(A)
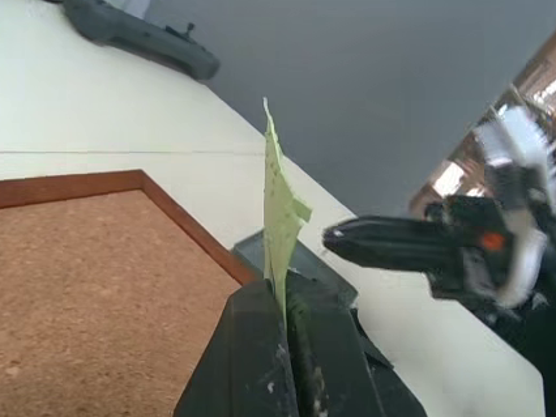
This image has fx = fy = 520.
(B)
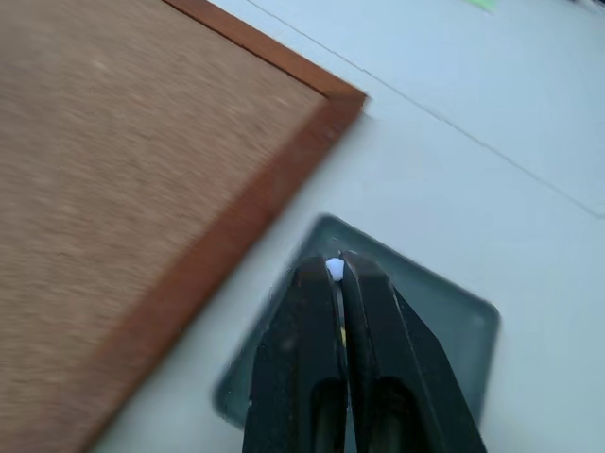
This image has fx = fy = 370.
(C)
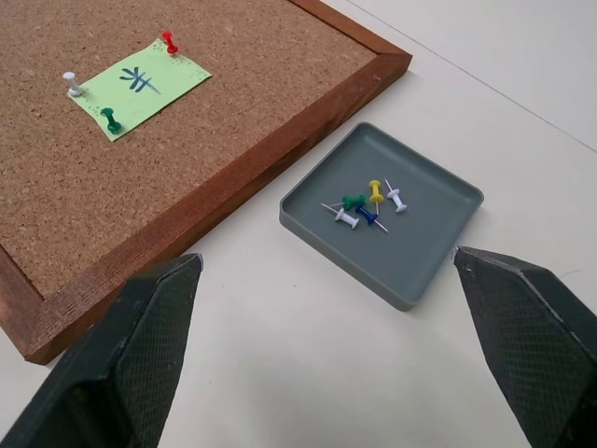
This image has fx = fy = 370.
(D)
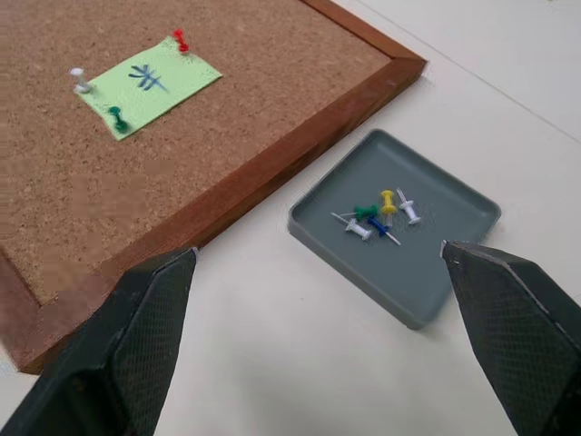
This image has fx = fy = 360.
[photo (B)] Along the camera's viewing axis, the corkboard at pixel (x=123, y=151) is 15.5 cm out.
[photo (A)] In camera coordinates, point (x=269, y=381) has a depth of 6.2 cm.
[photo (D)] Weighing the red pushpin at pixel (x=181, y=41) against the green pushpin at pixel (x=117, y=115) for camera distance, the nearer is the green pushpin.
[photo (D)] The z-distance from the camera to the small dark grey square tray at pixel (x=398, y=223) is 20.1 cm.
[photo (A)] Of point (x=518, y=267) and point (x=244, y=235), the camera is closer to point (x=518, y=267).
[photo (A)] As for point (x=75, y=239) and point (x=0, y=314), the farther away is point (x=75, y=239).
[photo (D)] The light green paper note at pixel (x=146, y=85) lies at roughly 22.2 cm from the camera.
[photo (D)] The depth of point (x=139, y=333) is 6.4 cm.
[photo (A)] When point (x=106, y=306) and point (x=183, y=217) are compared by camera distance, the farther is point (x=183, y=217).
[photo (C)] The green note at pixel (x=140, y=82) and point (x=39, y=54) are 7.3 cm apart.
